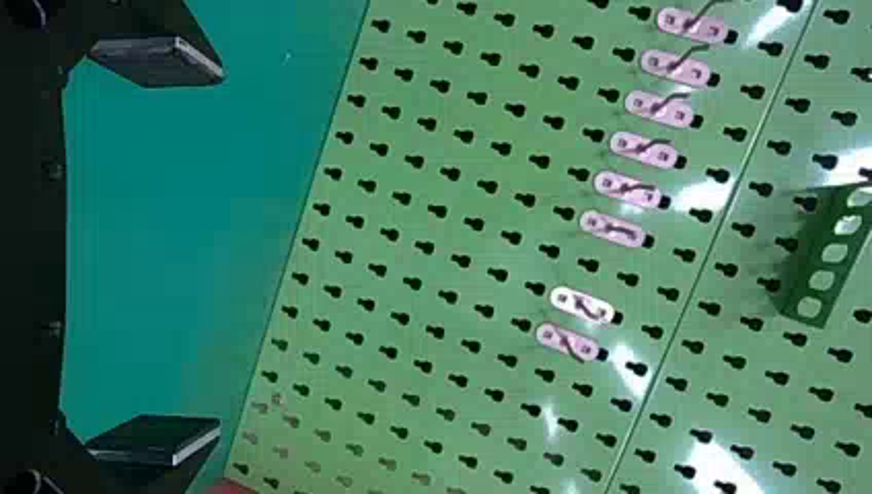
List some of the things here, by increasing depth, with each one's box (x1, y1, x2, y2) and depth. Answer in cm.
- green tool holder: [782, 181, 872, 327], 57.1 cm
- green pegboard: [615, 0, 872, 494], 64.4 cm
- green pegboard: [228, 0, 812, 494], 70.2 cm

